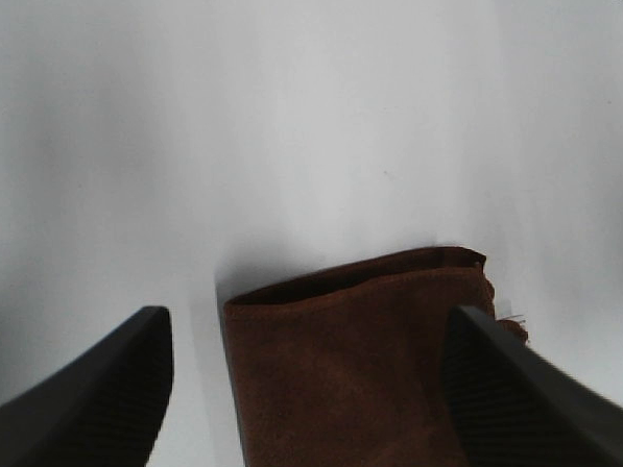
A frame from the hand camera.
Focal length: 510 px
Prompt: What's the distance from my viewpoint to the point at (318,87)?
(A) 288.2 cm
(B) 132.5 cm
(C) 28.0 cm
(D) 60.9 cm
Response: (C) 28.0 cm

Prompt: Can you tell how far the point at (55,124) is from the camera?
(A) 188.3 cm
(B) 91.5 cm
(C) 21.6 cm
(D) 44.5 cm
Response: (C) 21.6 cm

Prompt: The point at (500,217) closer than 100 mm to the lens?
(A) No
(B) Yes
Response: (A) No

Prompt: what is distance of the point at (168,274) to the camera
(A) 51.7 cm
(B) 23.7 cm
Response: (B) 23.7 cm

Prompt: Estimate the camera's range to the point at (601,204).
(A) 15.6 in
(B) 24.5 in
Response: (A) 15.6 in

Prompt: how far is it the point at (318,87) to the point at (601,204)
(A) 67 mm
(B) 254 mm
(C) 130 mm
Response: (B) 254 mm

